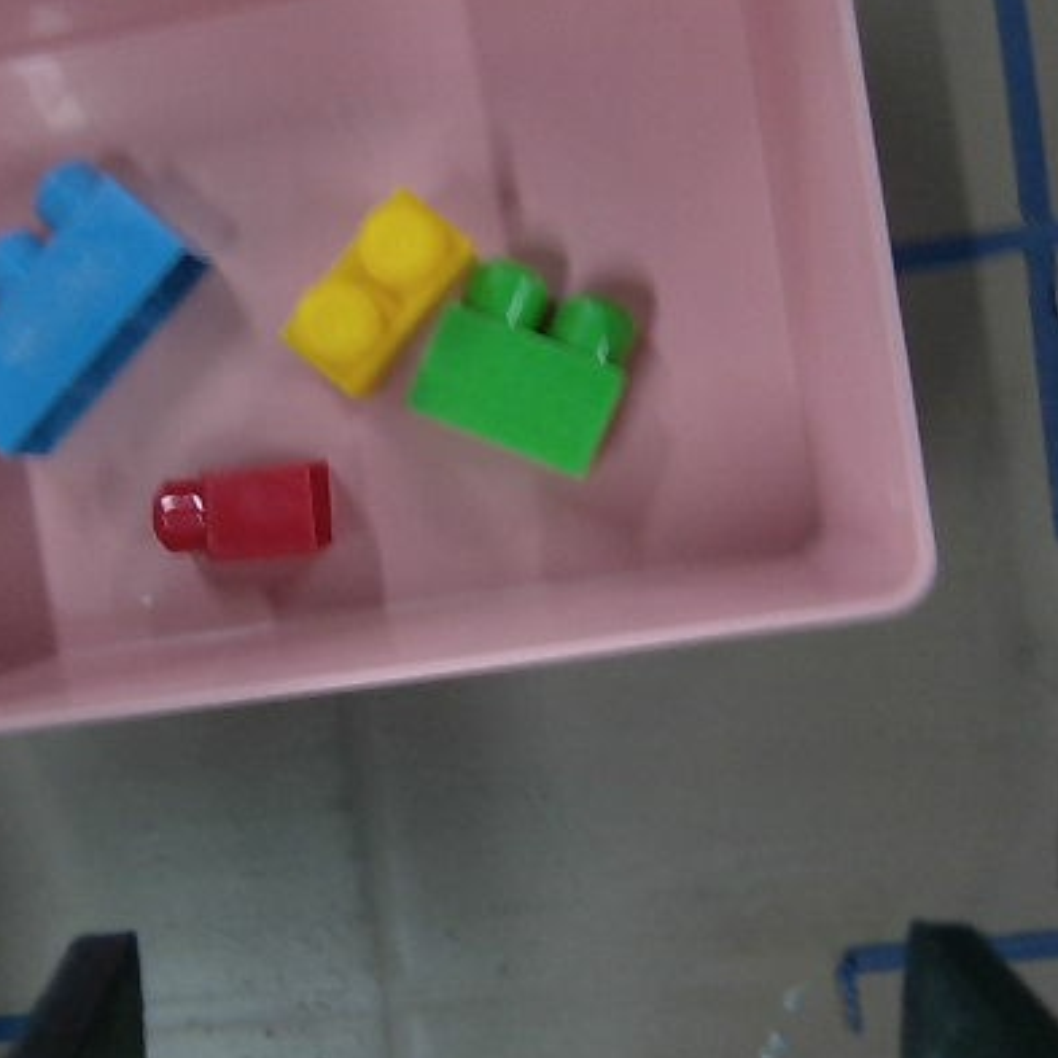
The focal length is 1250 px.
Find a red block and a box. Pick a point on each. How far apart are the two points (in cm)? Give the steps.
Red block: at (265, 512), depth ≈ 41.4 cm
Box: at (593, 55), depth ≈ 41.5 cm
Gap across the image ≈ 18.7 cm
Depth gap = 41.5 - 41.4 = 0.1 cm
Total distance = sqrt(gap across the image^2 + depth gap^2) = sqrt(18.7^2 + 0.1^2) = 18.7 cm
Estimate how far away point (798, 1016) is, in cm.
43.1
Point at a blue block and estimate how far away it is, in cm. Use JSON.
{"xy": [79, 297], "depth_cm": 40.8}
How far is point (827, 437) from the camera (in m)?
0.393
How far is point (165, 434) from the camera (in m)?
0.443
